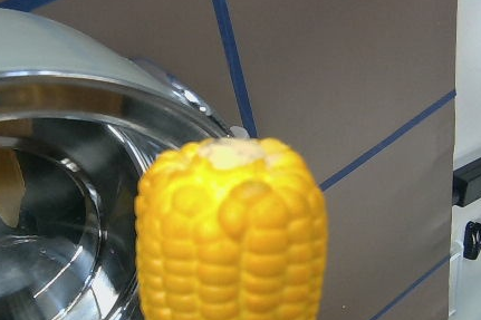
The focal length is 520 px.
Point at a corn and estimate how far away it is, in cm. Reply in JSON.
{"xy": [231, 220], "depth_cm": 10.6}
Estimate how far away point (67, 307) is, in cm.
31.1
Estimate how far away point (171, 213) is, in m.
0.111
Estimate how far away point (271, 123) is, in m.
0.397
